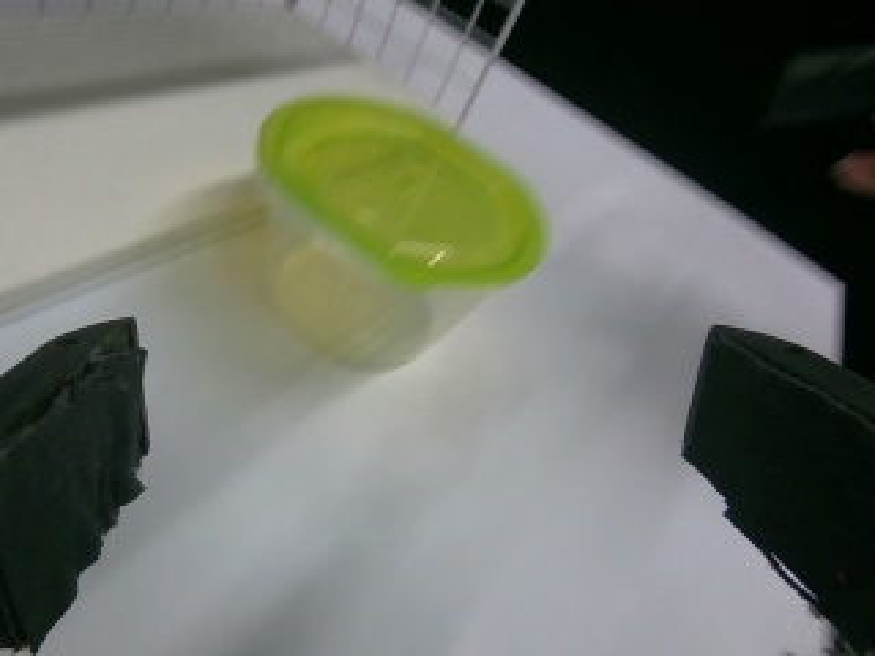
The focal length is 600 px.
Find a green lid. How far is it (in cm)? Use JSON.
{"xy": [427, 209], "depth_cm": 22.2}
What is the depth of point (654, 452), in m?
0.248
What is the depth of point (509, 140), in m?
0.423
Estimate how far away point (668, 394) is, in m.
0.279
